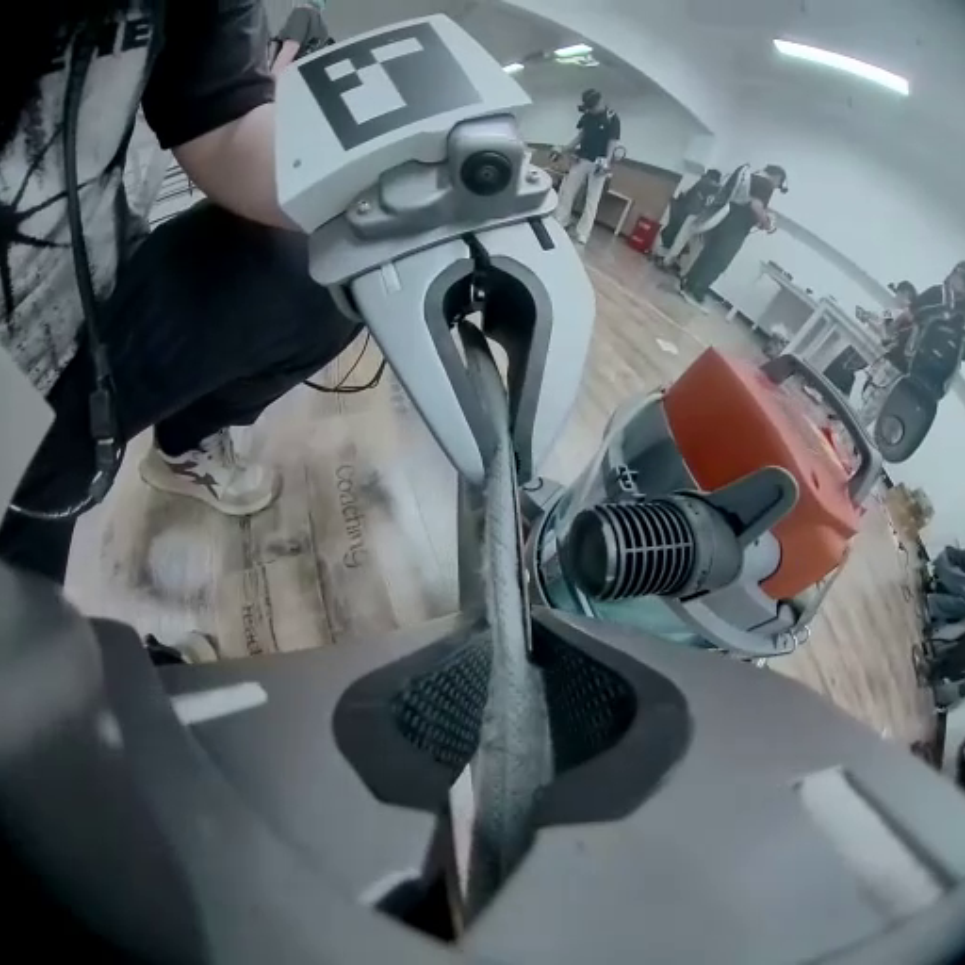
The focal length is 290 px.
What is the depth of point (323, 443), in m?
0.52
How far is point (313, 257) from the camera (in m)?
0.09
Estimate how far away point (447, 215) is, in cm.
9.0
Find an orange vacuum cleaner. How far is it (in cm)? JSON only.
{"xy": [709, 524], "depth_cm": 14.1}
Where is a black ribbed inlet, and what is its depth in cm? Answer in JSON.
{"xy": [622, 551], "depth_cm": 12.5}
